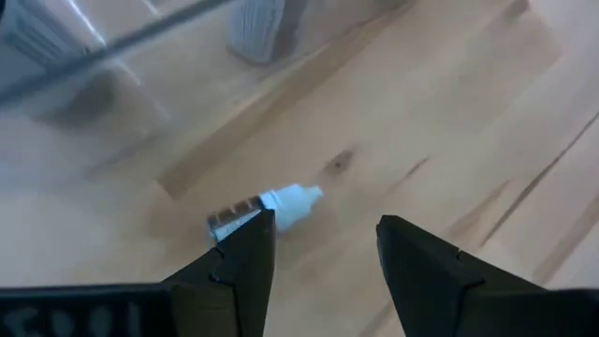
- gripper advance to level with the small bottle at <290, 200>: 3 centimeters
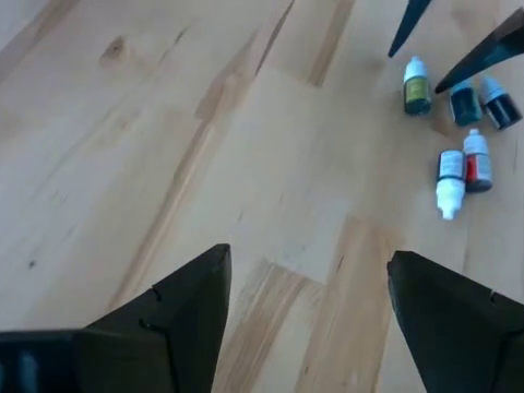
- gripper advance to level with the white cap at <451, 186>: 12 centimeters
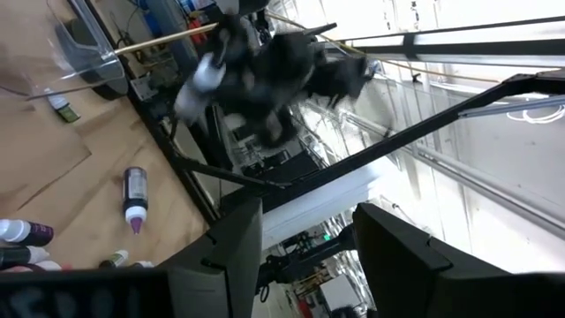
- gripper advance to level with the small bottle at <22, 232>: 10 centimeters
